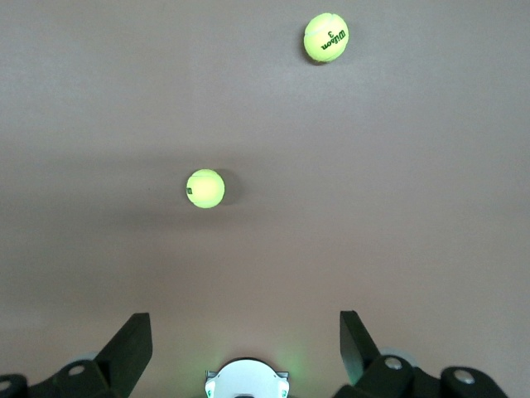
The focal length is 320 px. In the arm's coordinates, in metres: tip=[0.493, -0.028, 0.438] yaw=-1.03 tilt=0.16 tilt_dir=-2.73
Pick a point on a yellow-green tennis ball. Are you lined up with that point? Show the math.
Yellow-green tennis ball: pixel (326, 35)
Spot straight below the gripper: (263, 168)
Gap right in the image ≈ 0.097 m
Gap up in the image ≈ 0.211 m
Image right, in the arm's axes = (cos(yaw), sin(yaw)) = (cos(-1.03), sin(-1.03)) = (0.515, -0.857)
Image up, in the arm's axes = (-sin(yaw), cos(yaw)) = (0.857, 0.515)
Move = gap right × image right + gap up × image up = 0.097 × (0.515, -0.857) + 0.211 × (0.857, 0.515) = (0.231, 0.026) m
New position = tip + move = (0.493, -0.028) + (0.231, 0.026) = (0.724, -0.002) m
Distance to move = √(0.231² + 0.026²) = 0.232 m
Lined up (within 0.02 m)? 0.232 ≥ 0.02, so no
